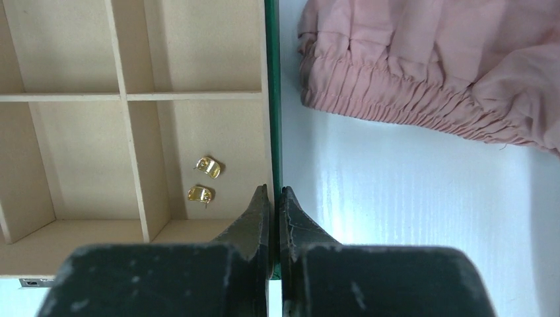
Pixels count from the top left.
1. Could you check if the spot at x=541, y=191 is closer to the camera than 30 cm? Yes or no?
yes
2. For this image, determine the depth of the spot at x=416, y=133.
18.3 cm
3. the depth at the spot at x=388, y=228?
18.6 cm
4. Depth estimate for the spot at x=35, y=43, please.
15.5 cm
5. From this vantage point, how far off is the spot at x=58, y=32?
15.3 cm
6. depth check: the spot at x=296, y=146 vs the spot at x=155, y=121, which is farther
the spot at x=296, y=146
